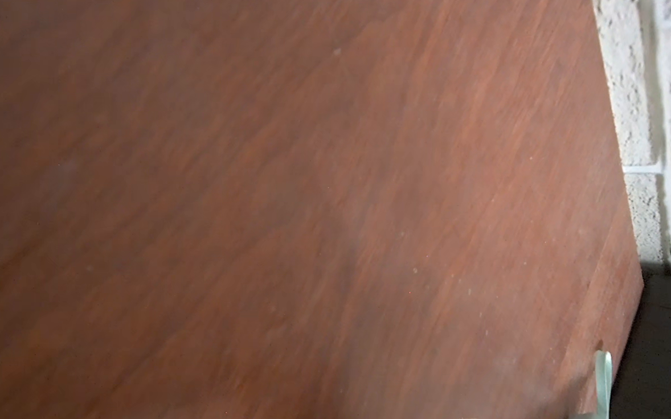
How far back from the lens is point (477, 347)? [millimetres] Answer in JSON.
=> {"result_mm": 168}
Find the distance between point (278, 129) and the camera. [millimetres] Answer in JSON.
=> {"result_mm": 95}
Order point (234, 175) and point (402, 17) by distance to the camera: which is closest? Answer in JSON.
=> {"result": "point (234, 175)"}
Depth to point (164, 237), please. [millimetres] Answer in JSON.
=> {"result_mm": 84}
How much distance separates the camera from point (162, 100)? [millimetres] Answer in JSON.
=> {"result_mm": 81}
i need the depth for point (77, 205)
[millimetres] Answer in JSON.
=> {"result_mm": 75}
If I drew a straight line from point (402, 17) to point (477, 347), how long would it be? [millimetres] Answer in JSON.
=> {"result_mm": 133}
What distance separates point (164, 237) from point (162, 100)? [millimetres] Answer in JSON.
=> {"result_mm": 25}
